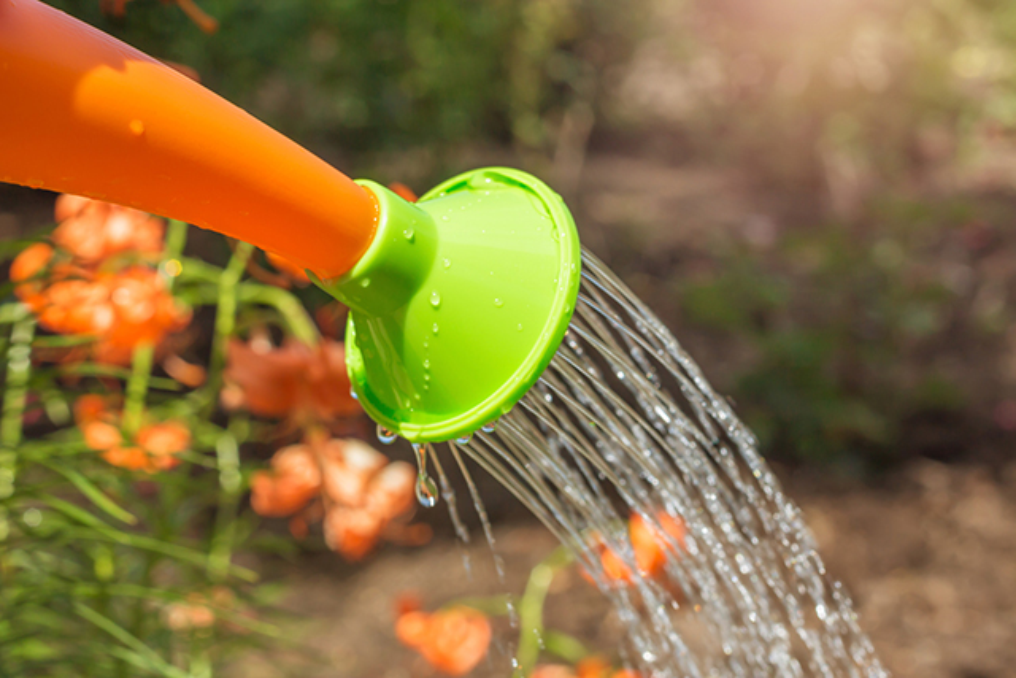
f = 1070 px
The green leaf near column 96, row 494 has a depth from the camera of 0.401 m.
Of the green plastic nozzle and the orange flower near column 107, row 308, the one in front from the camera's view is the green plastic nozzle.
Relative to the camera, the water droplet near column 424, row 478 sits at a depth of 0.330 m.
